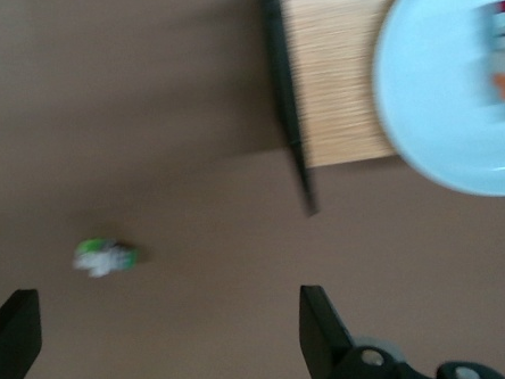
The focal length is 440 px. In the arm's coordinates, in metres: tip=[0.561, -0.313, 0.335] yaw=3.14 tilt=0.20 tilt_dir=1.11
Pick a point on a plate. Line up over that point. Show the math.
Plate: pixel (447, 81)
Where the gripper would land: (217, 104)
Gap right in the picture ≈ 0.169 m
Gap up in the picture ≈ 0.053 m
Picture right, in the arm's axes = (cos(yaw), sin(yaw)) = (cos(3.14), sin(3.14)) = (-1.000, 0.002)
Picture up, in the arm's axes = (-sin(yaw), cos(yaw)) = (-0.002, -1.000)
Move = gap right · picture right + gap up · picture up = 0.169 · (-1.000, 0.002) + 0.053 · (-0.002, -1.000) = (-0.169, -0.053) m
New position = tip + move = (0.561, -0.313) + (-0.169, -0.053) = (0.392, -0.366) m
Distance to move = √((-0.169)² + (-0.053)²) = 0.177 m
Lined up before the move (within 0.02 m)? 0.177 ≥ 0.02, so no
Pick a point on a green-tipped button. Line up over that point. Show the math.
Green-tipped button: pixel (105, 255)
Where the gripper would land: (217, 104)
Gap right in the picture ≈ -0.136 m
Gap up in the picture ≈ -0.178 m
Picture right, in the arm's axes = (cos(yaw), sin(yaw)) = (cos(3.14), sin(3.14)) = (-1.000, 0.002)
Picture up, in the arm's axes = (-sin(yaw), cos(yaw)) = (-0.002, -1.000)
Move = gap right · picture right + gap up · picture up = -0.136 · (-1.000, 0.002) + (-0.178) · (-0.002, -1.000) = (0.136, 0.178) m
New position = tip + move = (0.561, -0.313) + (0.136, 0.178) = (0.697, -0.135) m
Distance to move = √(0.136² + 0.178²) = 0.224 m
Lined up before the move (within 0.02 m)? 0.224 ≥ 0.02, so no
